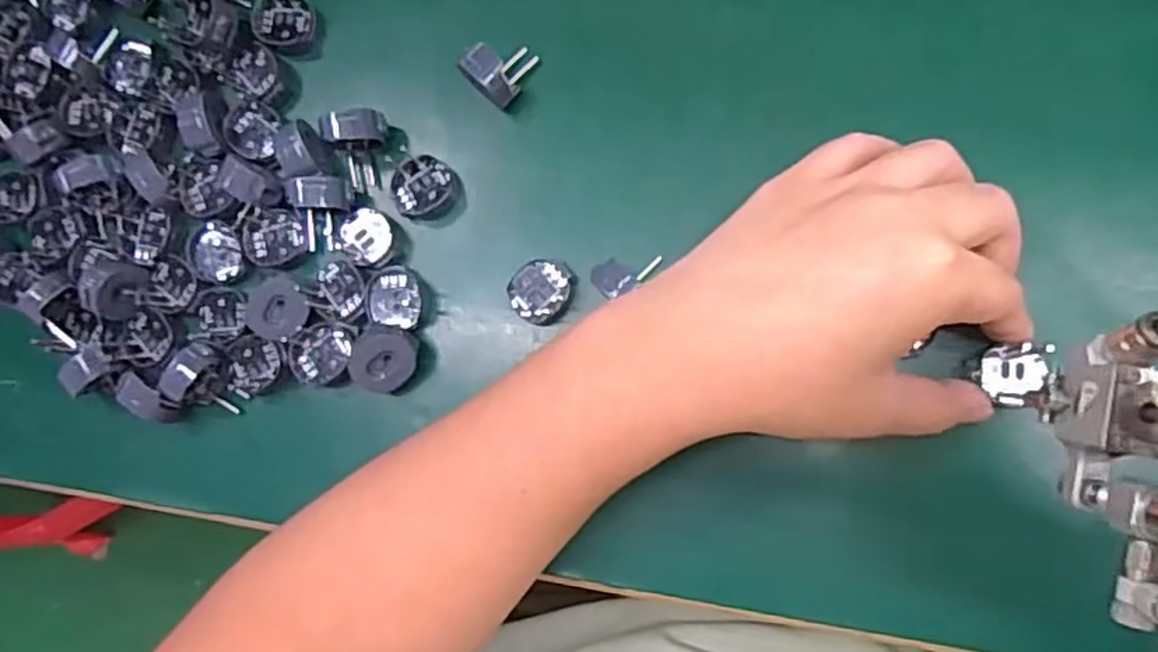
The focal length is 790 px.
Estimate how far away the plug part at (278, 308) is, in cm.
34.9
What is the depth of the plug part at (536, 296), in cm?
34.0
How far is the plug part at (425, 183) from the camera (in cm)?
35.0
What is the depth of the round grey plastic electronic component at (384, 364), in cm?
34.1
